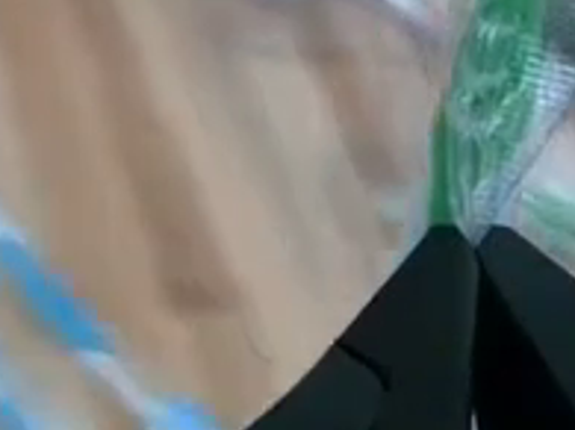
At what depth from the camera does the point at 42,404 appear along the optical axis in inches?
14.80

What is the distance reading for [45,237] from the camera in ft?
1.35

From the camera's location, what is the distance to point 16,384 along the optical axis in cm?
37.5

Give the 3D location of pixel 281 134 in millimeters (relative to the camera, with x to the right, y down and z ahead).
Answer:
(-2, -43, 506)

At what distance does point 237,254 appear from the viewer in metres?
0.45

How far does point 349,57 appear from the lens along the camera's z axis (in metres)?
0.56

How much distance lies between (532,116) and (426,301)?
3.4cm

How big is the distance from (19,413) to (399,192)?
0.24 m

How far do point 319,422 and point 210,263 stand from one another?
0.38m

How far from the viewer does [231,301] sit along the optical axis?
43.9 cm

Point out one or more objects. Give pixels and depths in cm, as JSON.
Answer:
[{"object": "green wrapped toothbrush", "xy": [505, 66], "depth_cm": 10.7}]

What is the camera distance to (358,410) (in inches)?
2.63

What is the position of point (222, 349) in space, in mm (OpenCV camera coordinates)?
(-26, 56, 425)

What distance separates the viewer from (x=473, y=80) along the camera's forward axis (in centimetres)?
10.8

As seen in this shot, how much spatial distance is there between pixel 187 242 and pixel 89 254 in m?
0.05
